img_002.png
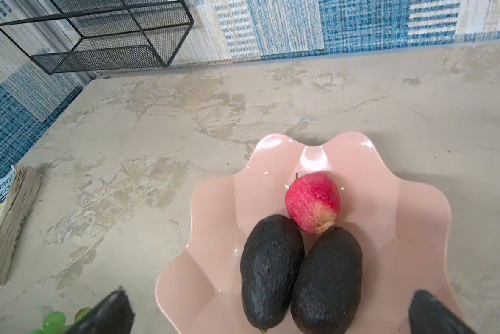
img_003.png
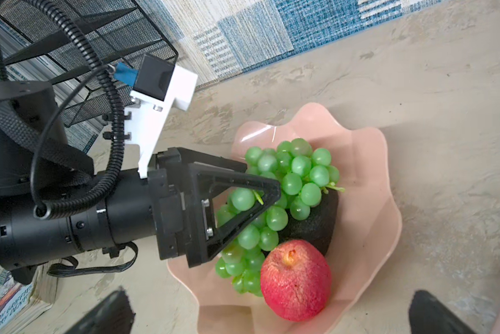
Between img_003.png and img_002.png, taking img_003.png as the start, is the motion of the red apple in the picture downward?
no
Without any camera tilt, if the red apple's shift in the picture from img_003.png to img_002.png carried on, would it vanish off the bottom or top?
top
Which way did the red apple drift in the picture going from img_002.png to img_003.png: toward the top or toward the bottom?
toward the bottom
